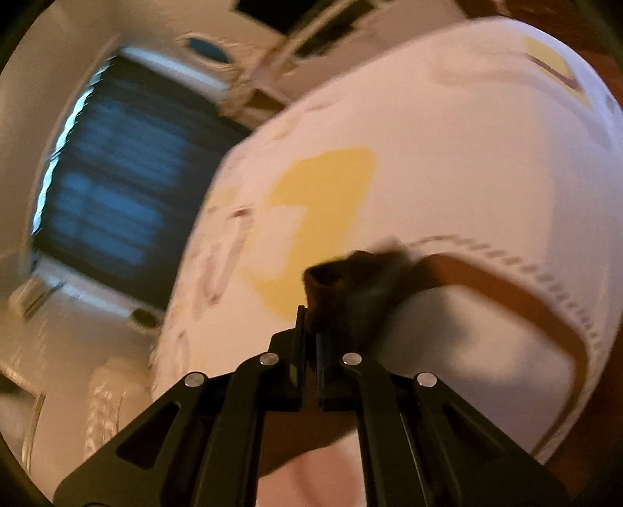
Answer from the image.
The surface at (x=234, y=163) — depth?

Estimated at 0.93m.

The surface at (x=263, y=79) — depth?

Estimated at 1.57m.

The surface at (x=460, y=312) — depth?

Estimated at 0.10m.

